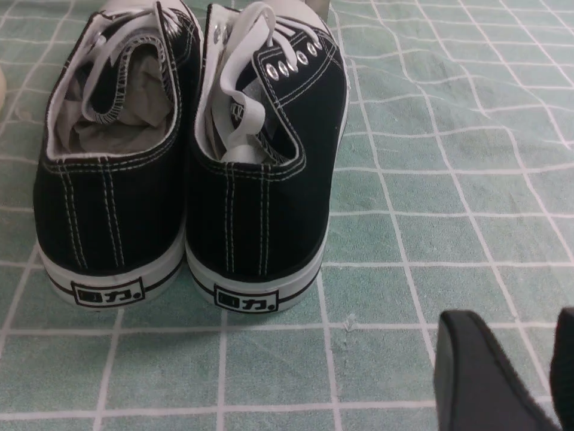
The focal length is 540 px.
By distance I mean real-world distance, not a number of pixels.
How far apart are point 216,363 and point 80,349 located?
6.9 centimetres

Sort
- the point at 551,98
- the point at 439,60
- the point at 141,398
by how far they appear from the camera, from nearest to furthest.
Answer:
1. the point at 141,398
2. the point at 551,98
3. the point at 439,60

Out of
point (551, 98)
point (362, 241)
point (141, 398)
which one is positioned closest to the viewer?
point (141, 398)

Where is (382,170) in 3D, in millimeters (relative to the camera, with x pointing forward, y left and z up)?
(340, -60, 28)

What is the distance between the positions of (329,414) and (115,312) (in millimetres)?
122

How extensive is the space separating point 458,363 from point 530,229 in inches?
8.88

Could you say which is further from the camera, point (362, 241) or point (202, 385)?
point (362, 241)

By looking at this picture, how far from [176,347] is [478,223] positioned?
174 mm

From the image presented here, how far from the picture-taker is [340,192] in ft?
1.080

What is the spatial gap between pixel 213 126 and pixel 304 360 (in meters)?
0.113

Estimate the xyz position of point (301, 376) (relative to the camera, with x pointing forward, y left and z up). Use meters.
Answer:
(0.243, -0.007, -0.072)

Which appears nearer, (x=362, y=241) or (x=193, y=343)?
(x=193, y=343)

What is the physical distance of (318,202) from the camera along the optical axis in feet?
0.753

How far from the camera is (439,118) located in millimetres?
372

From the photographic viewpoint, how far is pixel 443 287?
0.271 m

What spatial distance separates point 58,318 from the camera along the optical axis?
0.920ft

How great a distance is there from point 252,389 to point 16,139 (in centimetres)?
25.0

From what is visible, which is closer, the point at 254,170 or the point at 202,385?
the point at 254,170

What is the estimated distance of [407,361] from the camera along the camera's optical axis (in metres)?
0.243

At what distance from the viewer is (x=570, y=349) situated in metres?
0.092

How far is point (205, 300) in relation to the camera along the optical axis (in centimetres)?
28.0

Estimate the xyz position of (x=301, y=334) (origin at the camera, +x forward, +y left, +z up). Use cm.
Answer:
(25.9, -0.7, -5.7)

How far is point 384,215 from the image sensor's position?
0.310 metres
